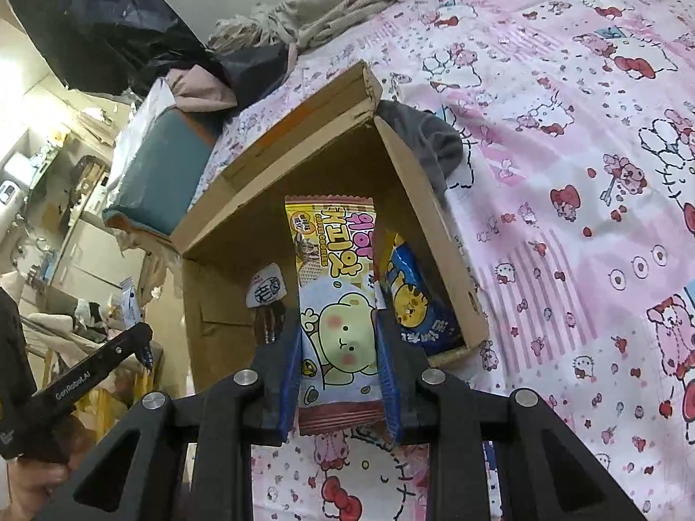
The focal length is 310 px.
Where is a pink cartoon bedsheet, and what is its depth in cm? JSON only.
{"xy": [543, 35], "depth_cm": 29.6}
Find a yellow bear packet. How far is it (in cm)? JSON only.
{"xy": [331, 229], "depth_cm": 12.7}
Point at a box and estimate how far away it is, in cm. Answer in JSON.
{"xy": [331, 145], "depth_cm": 24.6}
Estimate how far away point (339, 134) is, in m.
0.241
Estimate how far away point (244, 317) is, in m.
0.386
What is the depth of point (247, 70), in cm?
82.4
